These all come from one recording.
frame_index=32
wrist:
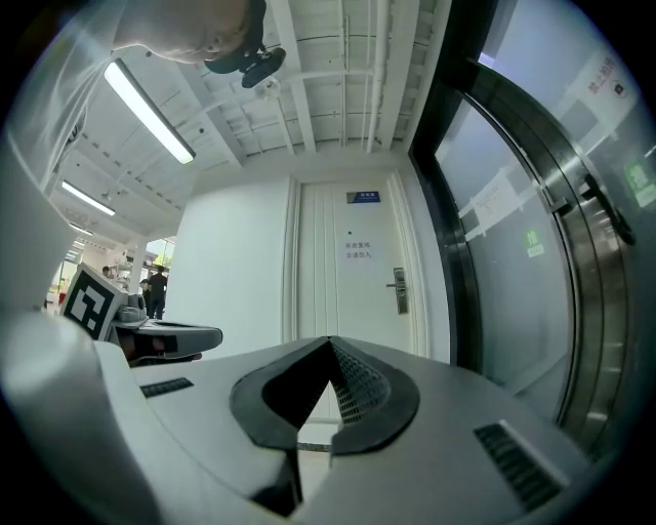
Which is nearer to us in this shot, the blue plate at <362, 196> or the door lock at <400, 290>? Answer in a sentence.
Between the door lock at <400, 290> and the blue plate at <362, 196>, the nearer to the camera turns out to be the door lock.
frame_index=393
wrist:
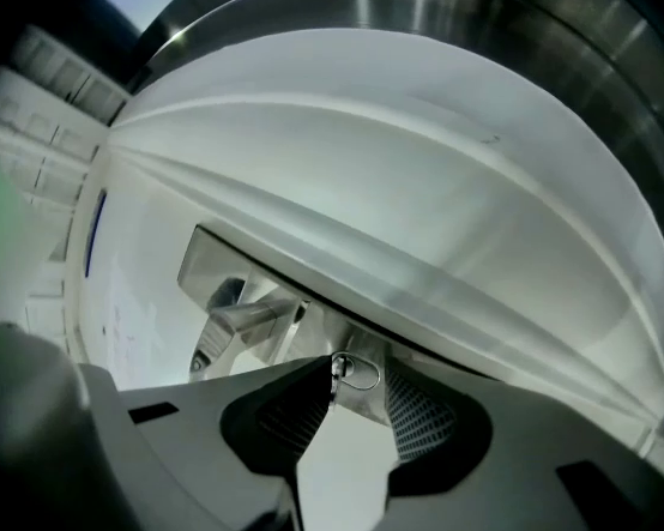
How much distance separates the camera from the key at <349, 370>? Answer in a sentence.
The key at <349, 370> sits 11.7 centimeters from the camera.
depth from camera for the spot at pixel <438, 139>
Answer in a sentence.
The camera sees the spot at pixel <438, 139> at a depth of 7.3 centimeters.
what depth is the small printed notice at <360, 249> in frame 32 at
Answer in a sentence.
The camera sees the small printed notice at <360, 249> in frame 32 at a depth of 115.3 centimeters.
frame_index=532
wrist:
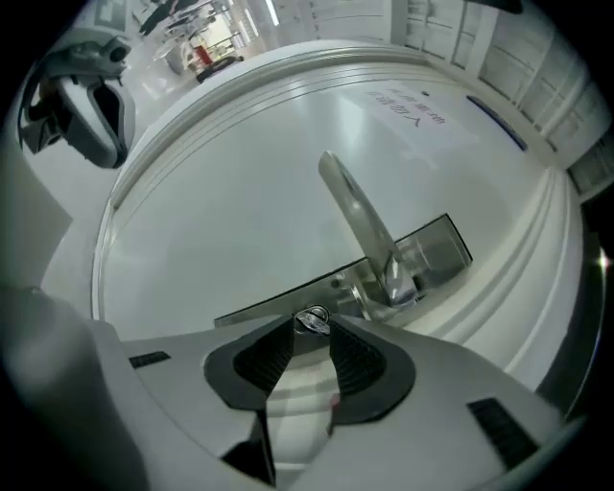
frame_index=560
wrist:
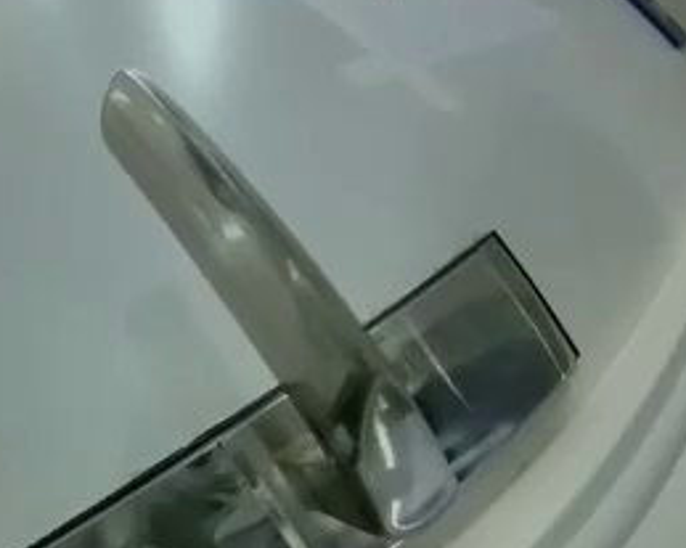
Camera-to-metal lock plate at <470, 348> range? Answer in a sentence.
From the viewpoint of this photo, the metal lock plate at <470, 348> is 17.0 centimeters away.
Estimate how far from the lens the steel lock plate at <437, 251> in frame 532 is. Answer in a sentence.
The z-distance from the camera to the steel lock plate at <437, 251> in frame 532 is 13.0 centimeters.
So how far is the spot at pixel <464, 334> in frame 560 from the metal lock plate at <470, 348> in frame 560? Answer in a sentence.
The distance from the spot at pixel <464, 334> in frame 560 to the metal lock plate at <470, 348> in frame 560 is 0.6 centimeters.
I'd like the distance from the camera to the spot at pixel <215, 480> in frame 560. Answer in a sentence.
From where the picture was taken, the spot at pixel <215, 480> in frame 560 is about 11.3 centimeters away.
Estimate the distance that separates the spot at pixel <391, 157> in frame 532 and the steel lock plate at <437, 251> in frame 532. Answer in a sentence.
distance from the spot at pixel <391, 157> in frame 532 to the steel lock plate at <437, 251> in frame 532 is roughly 14.9 centimeters
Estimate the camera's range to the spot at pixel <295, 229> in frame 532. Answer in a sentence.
The z-distance from the camera to the spot at pixel <295, 229> in frame 532 is 17.5 centimeters.
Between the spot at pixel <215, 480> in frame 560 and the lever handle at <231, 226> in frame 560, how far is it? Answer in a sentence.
The actual distance between the lever handle at <231, 226> in frame 560 and the spot at pixel <215, 480> in frame 560 is close to 8.2 centimeters.
